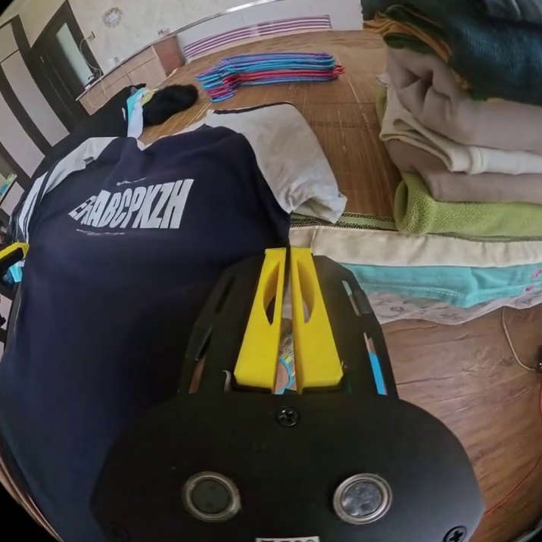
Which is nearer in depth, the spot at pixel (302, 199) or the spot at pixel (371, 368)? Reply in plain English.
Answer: Closer: the spot at pixel (371, 368)
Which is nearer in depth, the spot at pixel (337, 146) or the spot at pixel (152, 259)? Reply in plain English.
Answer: Closer: the spot at pixel (152, 259)
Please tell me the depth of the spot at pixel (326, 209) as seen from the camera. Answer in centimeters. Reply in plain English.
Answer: Maybe 18.8 cm.
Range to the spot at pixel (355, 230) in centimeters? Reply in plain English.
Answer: About 19.6 cm from the camera.
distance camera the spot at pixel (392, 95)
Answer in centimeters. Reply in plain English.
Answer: That's 19.0 cm.
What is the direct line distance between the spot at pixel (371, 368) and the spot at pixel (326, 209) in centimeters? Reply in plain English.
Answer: The distance is about 15.7 cm.
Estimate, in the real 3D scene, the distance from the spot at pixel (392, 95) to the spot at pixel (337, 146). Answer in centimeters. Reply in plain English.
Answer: It's about 11.2 cm.
